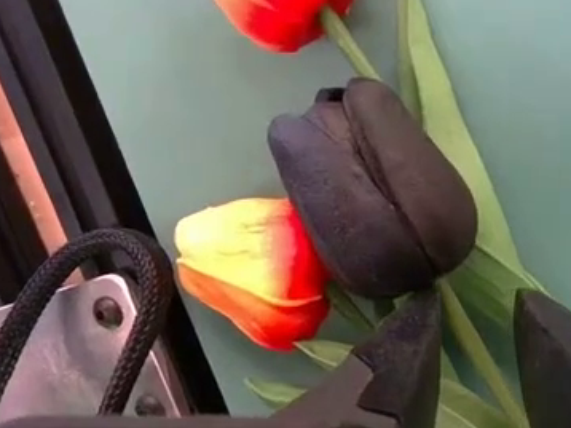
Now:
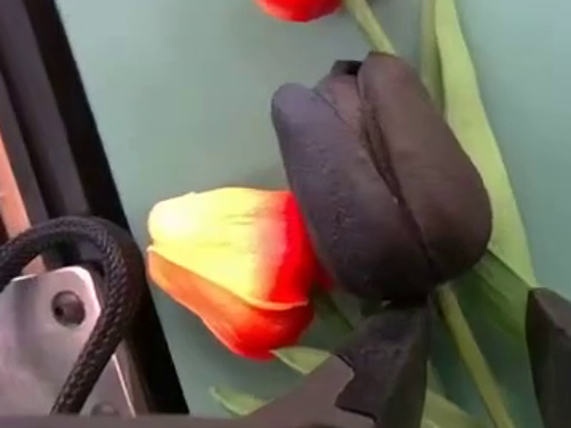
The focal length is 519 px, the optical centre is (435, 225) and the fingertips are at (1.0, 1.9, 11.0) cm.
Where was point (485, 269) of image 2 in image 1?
[474, 262]
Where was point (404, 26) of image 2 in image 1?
[381, 45]
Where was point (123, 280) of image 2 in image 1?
[154, 281]
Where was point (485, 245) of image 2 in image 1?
[473, 240]
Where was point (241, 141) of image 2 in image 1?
[246, 155]
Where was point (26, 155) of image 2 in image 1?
[58, 179]
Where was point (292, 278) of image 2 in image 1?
[305, 277]
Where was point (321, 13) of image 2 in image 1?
[306, 42]
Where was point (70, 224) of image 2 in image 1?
[103, 235]
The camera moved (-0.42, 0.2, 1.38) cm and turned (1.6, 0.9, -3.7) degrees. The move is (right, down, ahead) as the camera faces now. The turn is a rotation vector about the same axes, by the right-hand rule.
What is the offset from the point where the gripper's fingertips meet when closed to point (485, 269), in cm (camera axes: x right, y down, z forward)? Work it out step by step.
Same point in image 1: (474, 262)
Lens distortion: small
With the camera's turn undone = (474, 262) rotated by (-1.6, -0.9, 3.7) degrees = (463, 279)
Shift in x = 463 - 485 = -22 px
Pixels from centre = 463 - 435 = 28 px
Depth = (focal length × move right - pixels from centre × move ahead) / shift = (519 × (-0.42) - 28 × 1.38) / (-22) = (-217.98 - 38.64) / (-22) = -256.62 / (-22) = 11.7 cm
Right of the camera = (x - centre x) × depth / focal length = (485 - 435) × 11.7 / 519 = 1.1 cm
Down from the camera = (y - centre y) × depth / focal length = (269 - 225) × 11.7 / 519 = 1.0 cm
Offset = (right, down, depth) - fingertips = (1.1, 1.0, 11.7) - (1.0, 1.9, 11.0) = (0.1, -0.9, 0.7) cm
Between the fingers? maybe
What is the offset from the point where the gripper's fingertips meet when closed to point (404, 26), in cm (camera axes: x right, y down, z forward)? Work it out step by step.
Same point in image 1: (381, 45)
Lens distortion: small
With the camera's turn undone = (381, 45) rotated by (-1.6, -0.9, 3.7) degrees = (384, 57)
Shift in y = 57 - 26 = 31 px
Pixels from centre = 57 - 225 = -168 px
Depth = (focal length × move down - pixels from centre × move ahead) / shift = (519 × 0.2 - (-168) × 1.38) / 31 = (103.8 - (-231.84)) / 31 = 335.64 / 31 = 10.8 cm
Right of the camera = (x - centre x) × depth / focal length = (404 - 435) × 10.8 / 519 = -0.6 cm
Down from the camera = (y - centre y) × depth / focal length = (26 - 225) × 10.8 / 519 = -4.1 cm
Offset = (right, down, depth) - fingertips = (-0.6, -4.1, 10.8) - (1.0, 1.9, 11.0) = (-1.6, -6.0, -0.2) cm
Between the fingers? no
